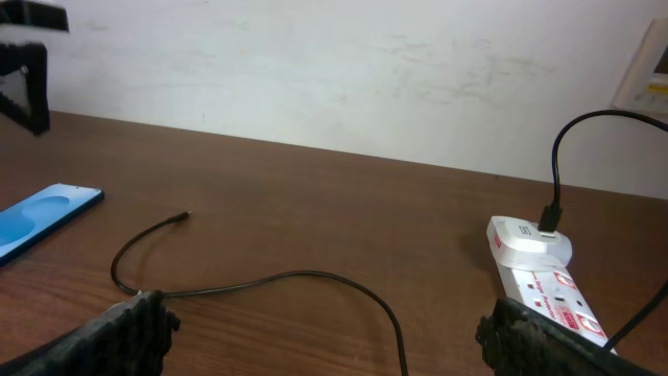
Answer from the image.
Suppose the white adapter at x=532, y=254 and the phone at x=36, y=217 swapped spots. In the image, which side of the phone at x=36, y=217 would the white adapter at x=532, y=254 then be on: left or right? -> Left.
Switching this landscape shot to portrait by rotating it 90 degrees to the left, is the white adapter at x=532, y=254 above or below the phone at x=36, y=217? -> Above.
